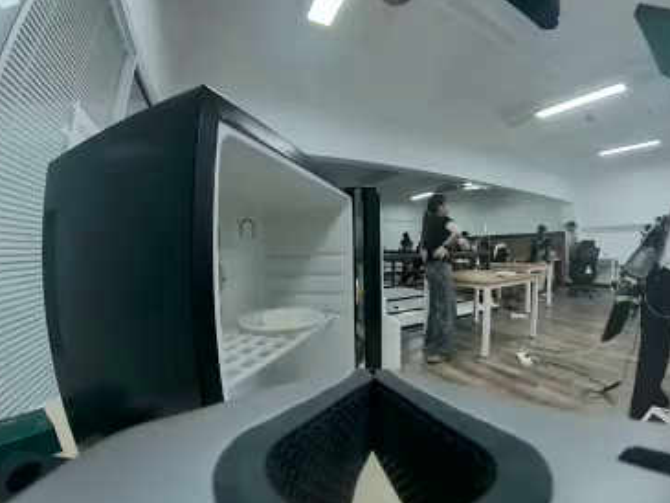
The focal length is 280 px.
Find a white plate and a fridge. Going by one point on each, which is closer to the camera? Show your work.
White plate: pixel (292, 318), depth ≈ 46.6 cm
Fridge: pixel (212, 272), depth ≈ 19.2 cm
Compare the depths: 19.2 < 46.6
Closer to the camera: fridge
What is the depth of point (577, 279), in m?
5.211
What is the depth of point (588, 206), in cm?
513.0
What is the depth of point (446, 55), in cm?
298.3
